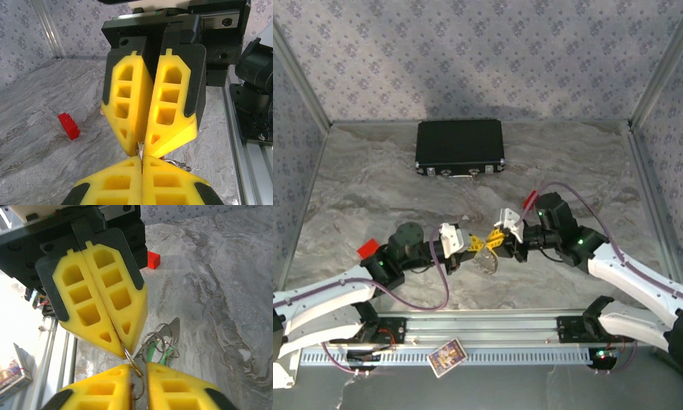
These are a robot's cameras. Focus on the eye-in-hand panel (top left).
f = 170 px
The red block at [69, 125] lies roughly 30.5 centimeters from the fingertips.
